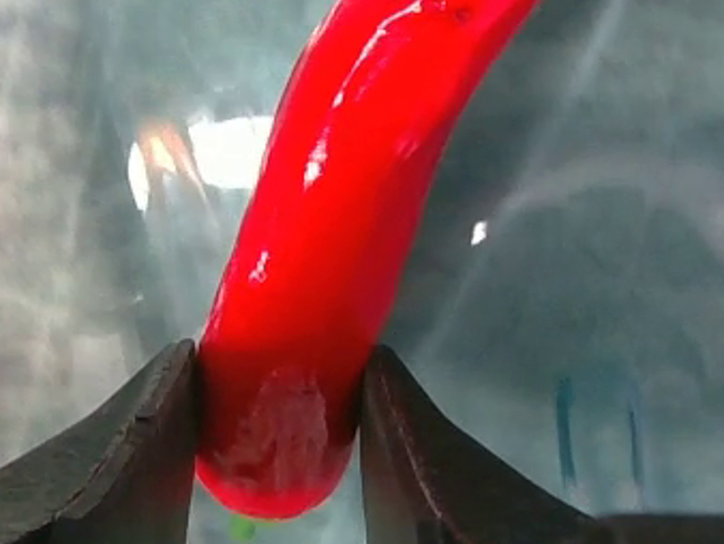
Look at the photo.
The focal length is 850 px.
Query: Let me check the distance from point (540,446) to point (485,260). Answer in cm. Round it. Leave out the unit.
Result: 4
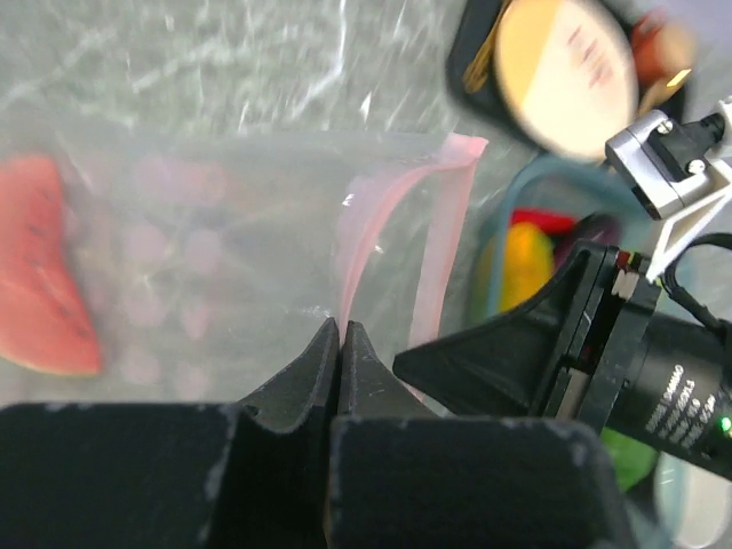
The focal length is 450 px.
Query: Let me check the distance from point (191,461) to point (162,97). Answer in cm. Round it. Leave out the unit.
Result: 39
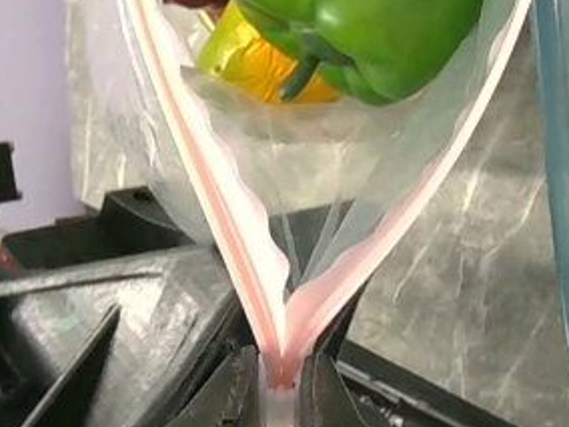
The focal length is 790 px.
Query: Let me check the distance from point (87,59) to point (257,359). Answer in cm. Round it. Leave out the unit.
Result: 58
